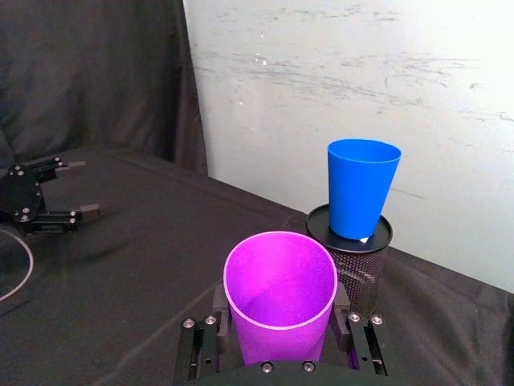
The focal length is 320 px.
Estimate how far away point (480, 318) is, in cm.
32.9
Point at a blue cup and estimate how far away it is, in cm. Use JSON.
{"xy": [363, 165], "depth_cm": 25.3}
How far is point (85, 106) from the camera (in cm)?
74.7
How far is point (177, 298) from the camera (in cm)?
35.9
